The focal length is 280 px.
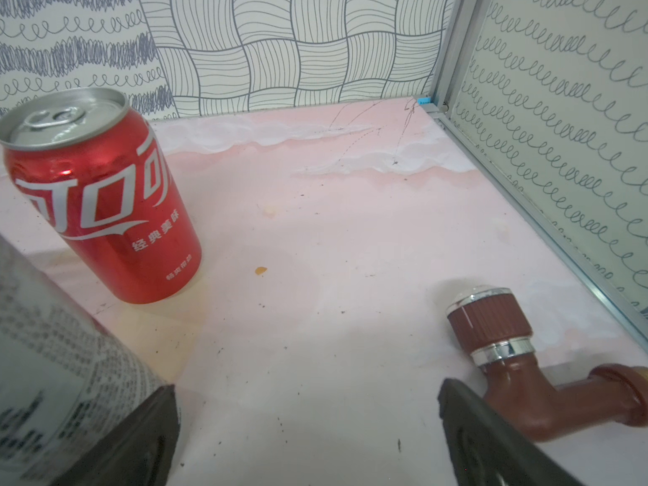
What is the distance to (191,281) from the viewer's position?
20.5cm

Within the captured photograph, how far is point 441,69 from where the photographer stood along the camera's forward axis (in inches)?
16.53

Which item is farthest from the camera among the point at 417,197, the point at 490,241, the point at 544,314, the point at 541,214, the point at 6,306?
the point at 541,214

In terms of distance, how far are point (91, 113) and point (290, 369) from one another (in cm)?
16.3

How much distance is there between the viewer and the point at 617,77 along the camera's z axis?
0.814 ft

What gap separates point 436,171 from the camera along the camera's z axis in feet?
0.976

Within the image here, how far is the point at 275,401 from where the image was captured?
159 mm

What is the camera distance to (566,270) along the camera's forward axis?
0.737 feet

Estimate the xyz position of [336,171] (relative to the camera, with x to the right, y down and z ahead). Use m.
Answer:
(0.013, -0.069, 0.293)

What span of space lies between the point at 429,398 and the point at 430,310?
0.053 meters

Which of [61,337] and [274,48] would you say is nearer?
[61,337]

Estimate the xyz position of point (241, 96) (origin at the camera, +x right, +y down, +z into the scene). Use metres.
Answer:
(-0.118, -0.194, 0.390)

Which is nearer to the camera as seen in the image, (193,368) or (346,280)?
(193,368)

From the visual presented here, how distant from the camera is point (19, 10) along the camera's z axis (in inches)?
10.79

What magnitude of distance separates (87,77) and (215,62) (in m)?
0.160

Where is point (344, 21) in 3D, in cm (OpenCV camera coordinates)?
(2.5, -26.4, 35.7)

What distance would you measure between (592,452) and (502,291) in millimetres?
83

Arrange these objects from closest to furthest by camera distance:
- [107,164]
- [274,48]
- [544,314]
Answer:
[107,164] → [544,314] → [274,48]

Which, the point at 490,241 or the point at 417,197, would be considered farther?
the point at 417,197

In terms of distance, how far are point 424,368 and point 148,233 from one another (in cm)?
17.7

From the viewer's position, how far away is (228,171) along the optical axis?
0.944 ft

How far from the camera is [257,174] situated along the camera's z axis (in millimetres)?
287

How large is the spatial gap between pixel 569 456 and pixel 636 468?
0.098 ft
